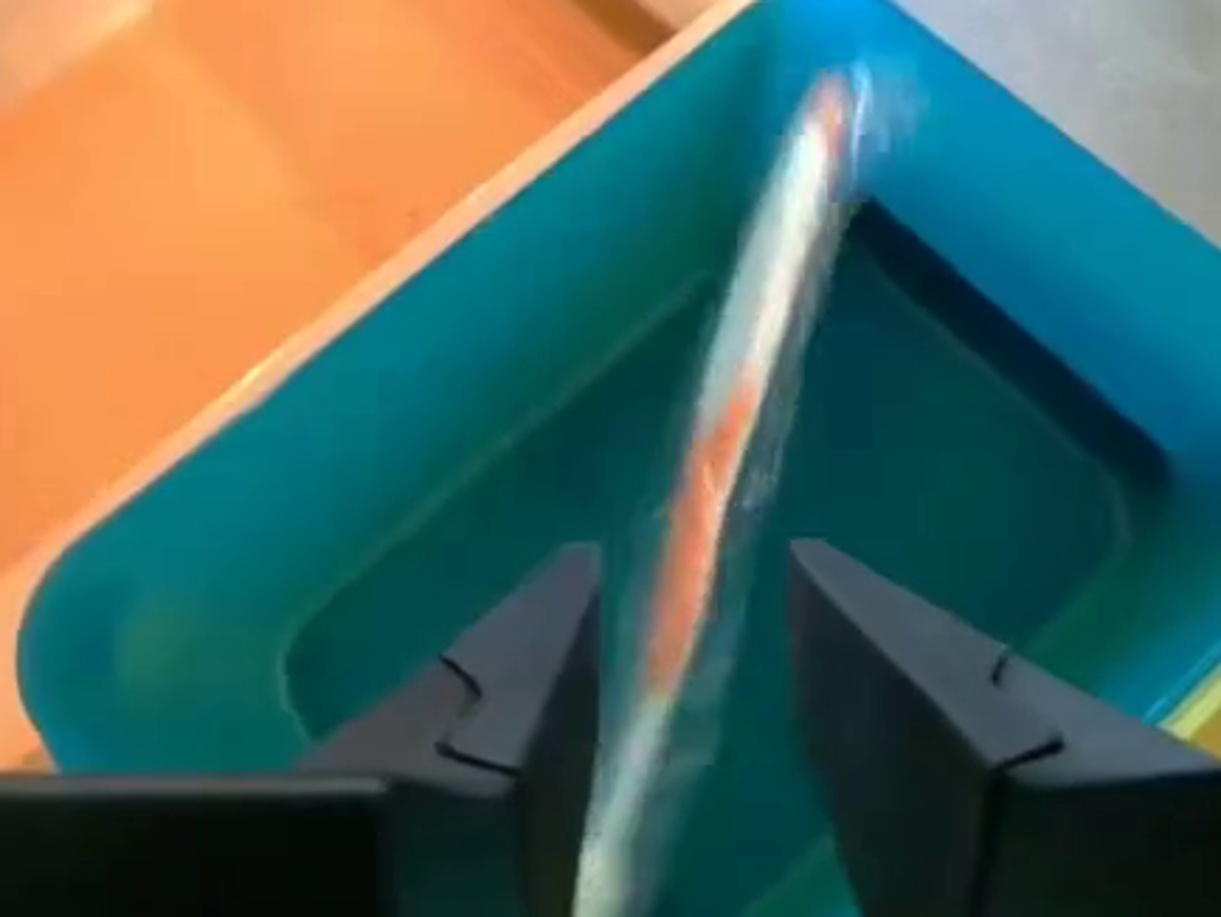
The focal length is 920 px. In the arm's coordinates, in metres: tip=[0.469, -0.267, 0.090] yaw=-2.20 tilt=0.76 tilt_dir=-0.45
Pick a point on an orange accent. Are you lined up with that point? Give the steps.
Orange accent: at (696, 530)
Spot straight below the gripper: (742, 663)
Error right in the image ≈ -0.006 m
Error up in the image ≈ 0.019 m
Image right, in the arm's axes = (cos(yaw), sin(yaw)) = (cos(-2.20), sin(-2.20)) = (-0.589, -0.808)
Image up, in the arm's axes = (-sin(yaw), cos(yaw)) = (0.808, -0.589)
Move = error right × image right + error up × image up = -0.006 × (-0.589, -0.808) + 0.019 × (0.808, -0.589) = (0.019, -0.006) m
New position = tip + move = (0.469, -0.267) + (0.019, -0.006) = (0.488, -0.273) m
Distance to move = √(0.019² + (-0.006)²) = 0.01992 m
Lined up (within 0.02 m)? 0.01992 < 0.02, so yes
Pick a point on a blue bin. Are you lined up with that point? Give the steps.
Blue bin: at (1166, 392)
Spot straight below the gripper: (742, 663)
Error right in the image ≈ 0.081 m
Error up in the image ≈ 0.044 m
Image right, in the arm's axes = (cos(yaw), sin(yaw)) = (cos(-2.20), sin(-2.20)) = (-0.589, -0.808)
Image up, in the arm's axes = (-sin(yaw), cos(yaw)) = (0.808, -0.589)
Move = error right × image right + error up × image up = 0.081 × (-0.589, -0.808) + 0.044 × (0.808, -0.589) = (-0.012, -0.091) m
New position = tip + move = (0.469, -0.267) + (-0.012, -0.091) = (0.457, -0.358) m
Distance to move = √((-0.012)² + (-0.091)²) = 0.092 m
Lined up (within 0.02 m)? 0.092 ≥ 0.02, so no
